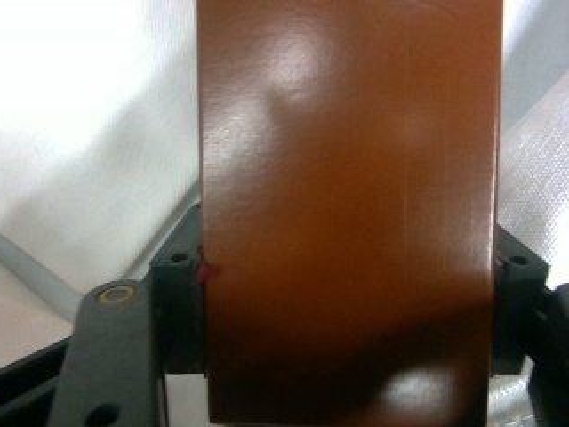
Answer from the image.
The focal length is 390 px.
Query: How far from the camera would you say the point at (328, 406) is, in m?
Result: 0.077
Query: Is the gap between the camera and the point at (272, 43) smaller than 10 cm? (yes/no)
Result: yes
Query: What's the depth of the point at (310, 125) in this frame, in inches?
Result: 2.8
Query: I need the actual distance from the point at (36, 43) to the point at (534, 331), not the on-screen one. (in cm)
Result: 15.4
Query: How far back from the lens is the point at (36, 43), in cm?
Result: 12.2
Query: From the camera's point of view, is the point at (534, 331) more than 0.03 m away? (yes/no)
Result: yes
